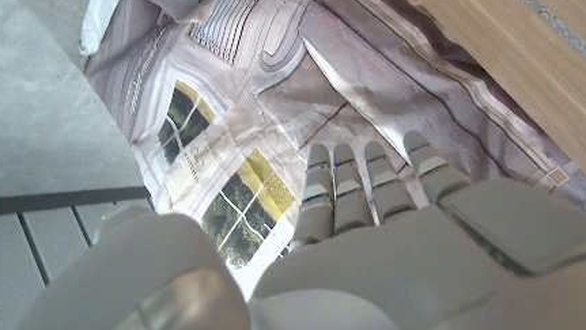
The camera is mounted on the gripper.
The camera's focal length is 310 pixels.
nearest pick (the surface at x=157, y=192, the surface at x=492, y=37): the surface at x=492, y=37
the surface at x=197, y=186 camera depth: 74.7 cm
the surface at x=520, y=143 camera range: 51.2 cm
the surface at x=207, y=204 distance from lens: 72.8 cm
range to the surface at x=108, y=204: 167.6 cm
